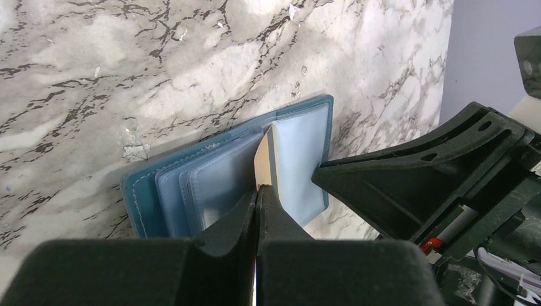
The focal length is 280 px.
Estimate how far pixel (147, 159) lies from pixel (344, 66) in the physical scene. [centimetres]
Approximately 17 cm.
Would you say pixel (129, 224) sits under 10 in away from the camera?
Yes
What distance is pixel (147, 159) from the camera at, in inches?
It's roughly 5 in from the lens.
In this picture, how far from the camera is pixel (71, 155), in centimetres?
Roughly 10 cm.
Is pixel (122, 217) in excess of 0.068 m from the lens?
Yes
